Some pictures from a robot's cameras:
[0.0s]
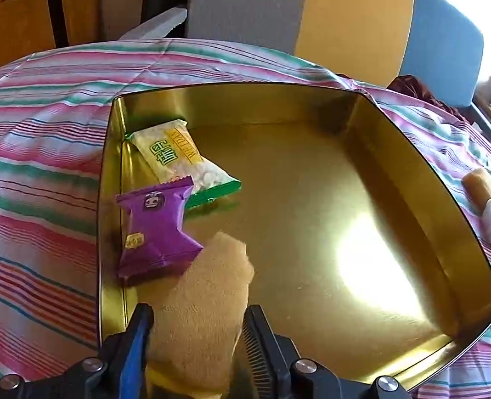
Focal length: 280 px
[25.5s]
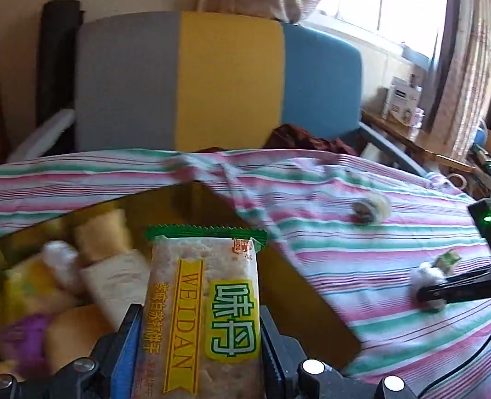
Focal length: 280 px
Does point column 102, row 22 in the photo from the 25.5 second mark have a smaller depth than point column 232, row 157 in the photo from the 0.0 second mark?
No
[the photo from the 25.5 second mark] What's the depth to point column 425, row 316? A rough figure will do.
Approximately 11 inches
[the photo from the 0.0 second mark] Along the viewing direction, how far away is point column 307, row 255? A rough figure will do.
Approximately 8 inches
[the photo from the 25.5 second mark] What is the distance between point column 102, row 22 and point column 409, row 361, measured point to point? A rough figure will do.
Approximately 47 inches
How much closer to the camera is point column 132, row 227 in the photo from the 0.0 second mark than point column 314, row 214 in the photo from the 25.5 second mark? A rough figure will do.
10 inches
